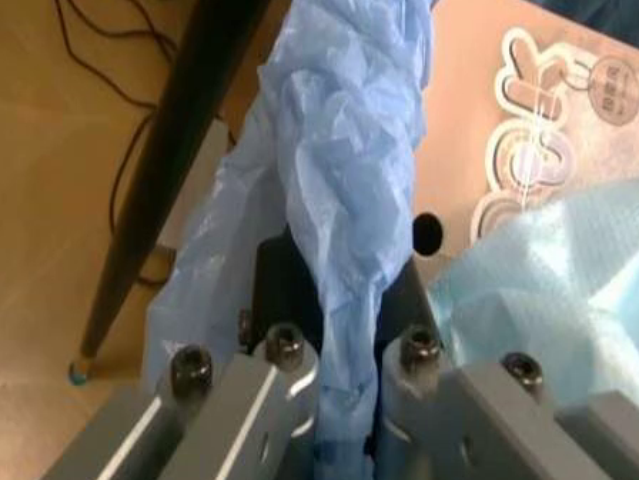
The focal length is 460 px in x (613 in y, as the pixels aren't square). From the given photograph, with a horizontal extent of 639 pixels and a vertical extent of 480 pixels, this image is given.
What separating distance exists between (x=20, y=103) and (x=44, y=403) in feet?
1.399

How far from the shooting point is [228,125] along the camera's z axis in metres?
1.024

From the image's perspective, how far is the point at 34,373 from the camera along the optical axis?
2.355ft

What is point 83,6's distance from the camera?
951 mm

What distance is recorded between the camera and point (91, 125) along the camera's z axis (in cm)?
88.7

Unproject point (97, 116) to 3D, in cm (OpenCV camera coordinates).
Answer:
(-44.9, -18.7, 89.8)

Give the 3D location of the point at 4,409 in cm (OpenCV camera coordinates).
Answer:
(-49.0, 19.8, 68.3)

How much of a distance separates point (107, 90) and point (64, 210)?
22.3 cm

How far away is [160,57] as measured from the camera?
3.317 feet

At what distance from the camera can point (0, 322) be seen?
2.339 ft

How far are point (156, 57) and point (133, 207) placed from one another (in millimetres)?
646

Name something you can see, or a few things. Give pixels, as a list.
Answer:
- crinkled light-blue bag (354, 125)
- pale blue sheet (605, 299)
- flat package (576, 110)

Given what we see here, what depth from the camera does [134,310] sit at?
0.826 m

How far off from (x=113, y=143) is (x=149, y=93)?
0.126m

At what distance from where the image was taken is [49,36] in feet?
2.934
